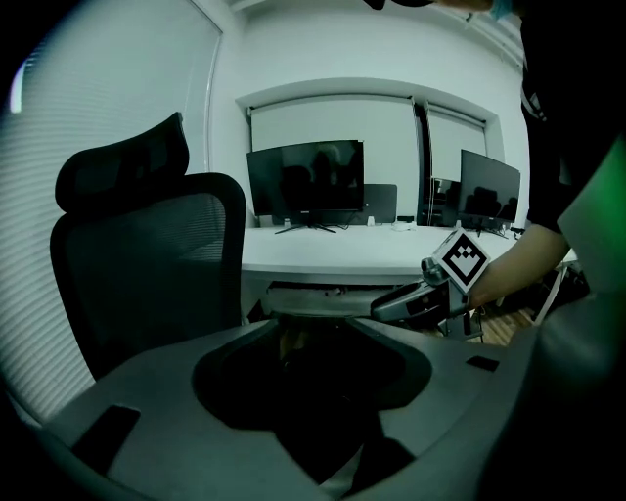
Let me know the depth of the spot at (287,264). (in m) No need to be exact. 0.42 m
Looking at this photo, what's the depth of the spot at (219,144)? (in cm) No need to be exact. 76 cm
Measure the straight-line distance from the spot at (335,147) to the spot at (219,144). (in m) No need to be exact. 0.76 m
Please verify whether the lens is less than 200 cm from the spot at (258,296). Yes
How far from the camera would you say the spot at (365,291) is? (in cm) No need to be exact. 148 cm
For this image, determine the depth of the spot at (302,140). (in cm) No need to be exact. 100 cm
